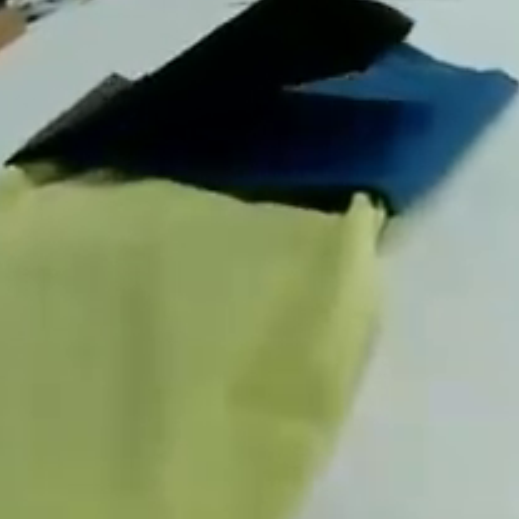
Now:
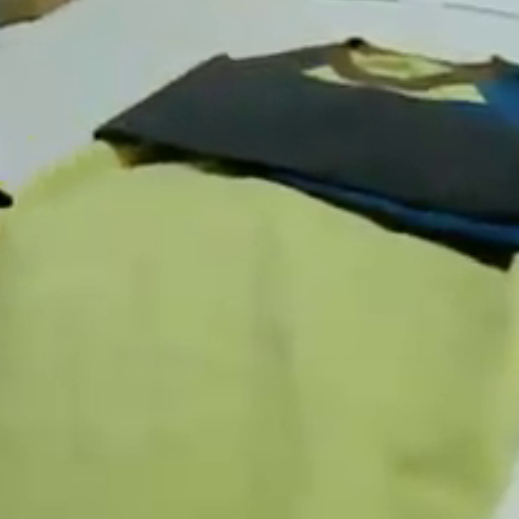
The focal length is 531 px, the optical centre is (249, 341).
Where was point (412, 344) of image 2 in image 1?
[256, 298]
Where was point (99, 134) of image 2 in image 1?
[10, 161]
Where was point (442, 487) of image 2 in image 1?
[276, 422]
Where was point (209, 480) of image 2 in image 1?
[77, 440]
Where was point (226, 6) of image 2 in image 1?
[141, 28]
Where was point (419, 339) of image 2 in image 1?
[263, 293]
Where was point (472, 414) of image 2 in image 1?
[306, 352]
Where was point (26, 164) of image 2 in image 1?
out of view
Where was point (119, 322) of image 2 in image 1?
[17, 320]
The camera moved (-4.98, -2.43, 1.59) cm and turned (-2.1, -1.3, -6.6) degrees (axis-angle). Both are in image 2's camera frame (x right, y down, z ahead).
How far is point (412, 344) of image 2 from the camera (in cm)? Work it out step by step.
Match in image 1: (256, 298)
Lens distortion: small
Without the rotation = (256, 298) rotated by (2.1, 1.3, 6.6) degrees = (274, 280)
Disparity in x = 274 - 412 = -138 px
Pixels from centre = 274 - 249 = 25 px
Depth = (focal length · move right - pixels from centre · move ahead) / disparity = (531 · (-4.98) - 25 · 1.59) / (-138) = (-2644.38 - 39.75) / (-138) = -2684.13 / (-138) = 19.5 cm
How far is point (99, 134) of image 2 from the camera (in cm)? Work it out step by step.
Match in image 1: (10, 161)
Lens distortion: too large to triangulate
Estimated depth ≈ 34.4 cm
